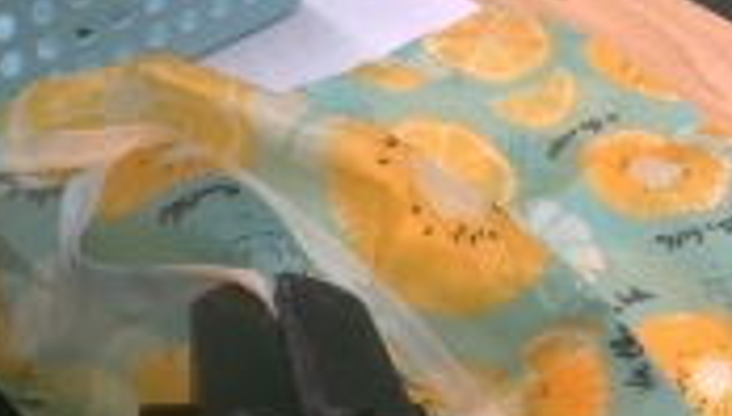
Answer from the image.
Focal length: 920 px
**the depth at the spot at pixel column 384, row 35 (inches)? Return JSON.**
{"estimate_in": 15.3}

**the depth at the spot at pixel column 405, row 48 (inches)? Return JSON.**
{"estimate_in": 14.3}

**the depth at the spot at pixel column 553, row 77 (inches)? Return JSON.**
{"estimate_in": 14.2}

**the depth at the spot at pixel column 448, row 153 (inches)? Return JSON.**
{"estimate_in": 13.0}

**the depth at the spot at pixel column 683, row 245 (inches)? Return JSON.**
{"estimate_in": 11.7}

